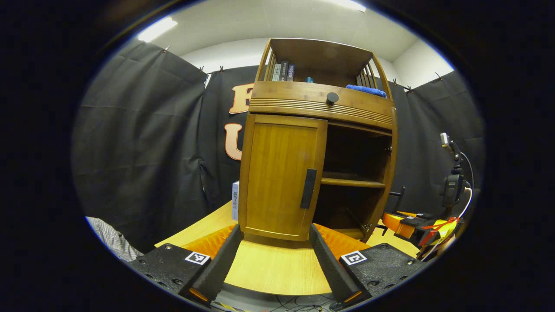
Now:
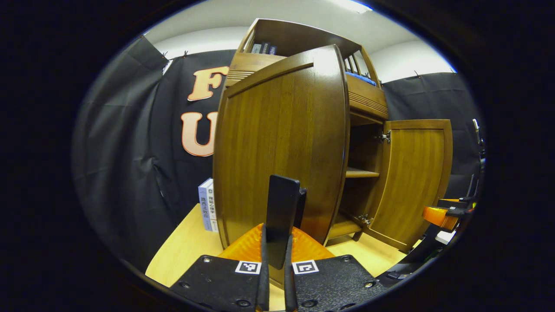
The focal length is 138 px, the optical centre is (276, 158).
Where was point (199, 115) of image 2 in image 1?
[239, 126]
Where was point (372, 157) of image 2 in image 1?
[383, 168]
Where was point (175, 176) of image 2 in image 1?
[218, 175]
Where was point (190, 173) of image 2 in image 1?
[231, 174]
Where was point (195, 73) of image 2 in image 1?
[233, 88]
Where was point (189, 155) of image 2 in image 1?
[230, 159]
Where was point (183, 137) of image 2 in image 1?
[226, 143]
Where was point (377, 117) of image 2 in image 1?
[385, 129]
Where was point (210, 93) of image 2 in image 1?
[247, 108]
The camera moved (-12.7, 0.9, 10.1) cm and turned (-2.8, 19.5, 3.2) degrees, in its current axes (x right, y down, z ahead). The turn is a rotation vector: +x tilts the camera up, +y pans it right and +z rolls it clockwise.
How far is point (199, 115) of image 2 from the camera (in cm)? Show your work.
In image 1: (239, 126)
Lens distortion: too large to triangulate
Depth by eye ~ 75.6 cm
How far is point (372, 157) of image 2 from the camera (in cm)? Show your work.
In image 1: (383, 168)
Lens distortion: too large to triangulate
Depth by eye ~ 46.1 cm
